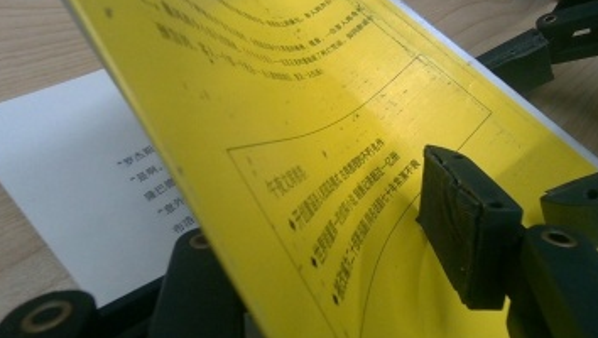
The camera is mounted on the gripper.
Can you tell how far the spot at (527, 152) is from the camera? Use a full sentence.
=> The scene depth at the spot at (527, 152) is 0.133 meters.
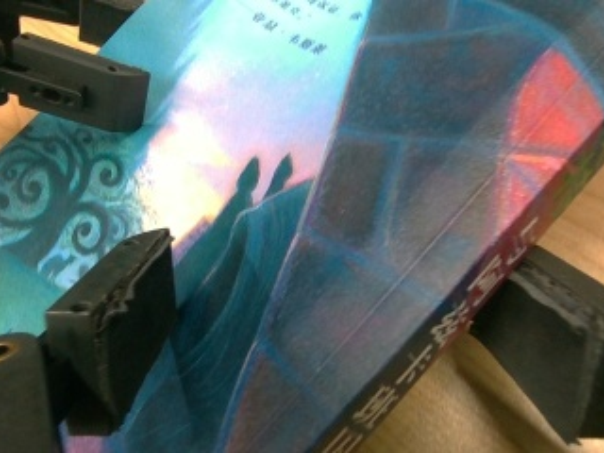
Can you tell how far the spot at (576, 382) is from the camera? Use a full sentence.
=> The scene depth at the spot at (576, 382) is 0.067 meters.
